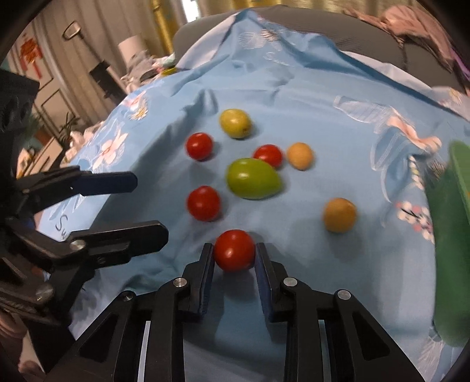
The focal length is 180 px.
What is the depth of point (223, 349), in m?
0.088
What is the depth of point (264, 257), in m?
0.100
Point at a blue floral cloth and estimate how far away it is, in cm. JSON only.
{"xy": [369, 129], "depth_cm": 17.1}
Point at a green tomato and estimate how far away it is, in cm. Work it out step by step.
Pixel: (252, 178)
Endpoints: (226, 178), (280, 178)
Size in the image = 280 - 226 = 54 px
True size ≈ 4.4 cm
Distance = focal length · true size / size in the image = 180 · 4.4 / 54 = 14.7 cm
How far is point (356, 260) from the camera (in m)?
0.104
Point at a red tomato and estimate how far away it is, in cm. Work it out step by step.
Pixel: (234, 248)
Endpoints: (234, 229), (234, 271)
Size in the image = 271 - 229 = 42 px
True size ≈ 2.7 cm
Distance = focal length · true size / size in the image = 180 · 2.7 / 42 = 11.6 cm
